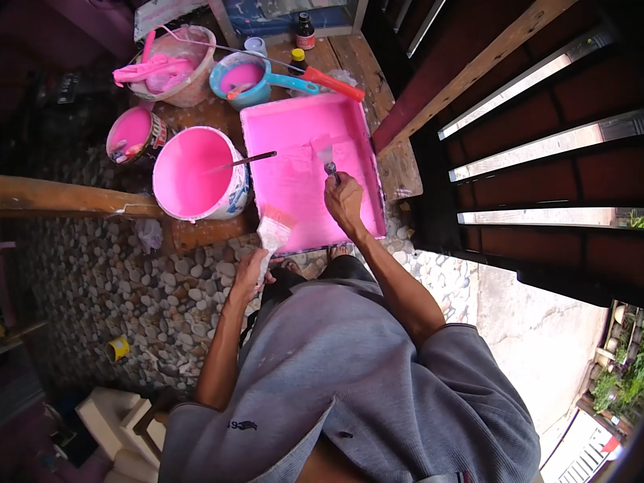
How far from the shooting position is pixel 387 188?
60.3cm

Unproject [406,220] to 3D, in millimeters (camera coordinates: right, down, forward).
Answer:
(475, -117, 1339)

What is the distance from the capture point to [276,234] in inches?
20.02

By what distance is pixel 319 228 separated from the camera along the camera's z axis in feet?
1.83

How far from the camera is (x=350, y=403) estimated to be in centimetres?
19.9

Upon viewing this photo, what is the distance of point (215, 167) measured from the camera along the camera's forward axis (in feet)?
1.63

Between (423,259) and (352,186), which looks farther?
(423,259)

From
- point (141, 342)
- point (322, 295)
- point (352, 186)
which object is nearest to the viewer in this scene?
point (322, 295)

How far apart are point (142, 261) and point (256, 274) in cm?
134.2

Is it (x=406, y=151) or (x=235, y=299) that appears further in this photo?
(x=406, y=151)

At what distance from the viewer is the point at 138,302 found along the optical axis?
1280mm

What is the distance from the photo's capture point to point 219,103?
1.862 ft

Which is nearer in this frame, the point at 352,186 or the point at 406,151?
the point at 352,186

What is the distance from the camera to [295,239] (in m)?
0.55

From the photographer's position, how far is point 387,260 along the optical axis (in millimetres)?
391

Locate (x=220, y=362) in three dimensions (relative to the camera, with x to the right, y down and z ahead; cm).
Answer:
(-16.6, 20.2, 35.1)

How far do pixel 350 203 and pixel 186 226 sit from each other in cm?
42.9

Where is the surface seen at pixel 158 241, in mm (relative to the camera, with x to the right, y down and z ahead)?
(-417, -3, 534)

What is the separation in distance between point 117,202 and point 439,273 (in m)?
1.58

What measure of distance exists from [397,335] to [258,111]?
52.8 centimetres

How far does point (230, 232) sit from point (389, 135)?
42.6 centimetres

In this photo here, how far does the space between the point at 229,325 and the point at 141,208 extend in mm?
326

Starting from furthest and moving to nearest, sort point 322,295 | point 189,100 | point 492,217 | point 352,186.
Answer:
point 492,217 > point 189,100 > point 352,186 > point 322,295
